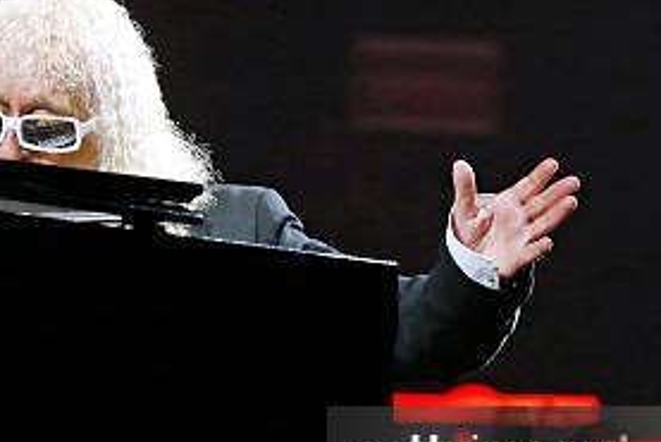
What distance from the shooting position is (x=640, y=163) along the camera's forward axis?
32.9 ft

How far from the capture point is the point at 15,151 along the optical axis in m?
4.25

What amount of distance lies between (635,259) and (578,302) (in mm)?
488

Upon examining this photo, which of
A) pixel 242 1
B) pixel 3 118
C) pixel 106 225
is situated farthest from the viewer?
pixel 242 1

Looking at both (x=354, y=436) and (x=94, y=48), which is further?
(x=94, y=48)

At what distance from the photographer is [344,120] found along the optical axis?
984 centimetres

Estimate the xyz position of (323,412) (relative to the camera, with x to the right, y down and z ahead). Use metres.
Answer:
(-0.01, 0.17, 3.28)

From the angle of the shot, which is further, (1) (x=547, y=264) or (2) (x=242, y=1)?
(1) (x=547, y=264)

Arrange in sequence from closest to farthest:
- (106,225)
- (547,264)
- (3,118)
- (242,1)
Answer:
(106,225) < (3,118) < (242,1) < (547,264)

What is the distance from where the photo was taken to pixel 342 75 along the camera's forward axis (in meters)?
9.54

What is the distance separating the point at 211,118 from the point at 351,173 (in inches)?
30.1

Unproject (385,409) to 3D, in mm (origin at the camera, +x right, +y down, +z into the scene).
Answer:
(49, 169, 3380)

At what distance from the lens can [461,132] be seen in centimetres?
990

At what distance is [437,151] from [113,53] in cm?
585

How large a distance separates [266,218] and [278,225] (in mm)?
25

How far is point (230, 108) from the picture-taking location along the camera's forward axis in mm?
9405

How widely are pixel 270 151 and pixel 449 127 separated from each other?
2.01 ft

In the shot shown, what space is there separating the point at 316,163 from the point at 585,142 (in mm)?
709

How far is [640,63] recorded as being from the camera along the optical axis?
9.78 meters

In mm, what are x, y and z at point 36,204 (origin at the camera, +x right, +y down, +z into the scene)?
(-252, -14, 3241)

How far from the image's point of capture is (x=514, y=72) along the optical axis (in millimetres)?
9707

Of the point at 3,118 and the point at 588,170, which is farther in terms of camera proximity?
the point at 588,170

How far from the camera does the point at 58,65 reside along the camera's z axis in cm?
435
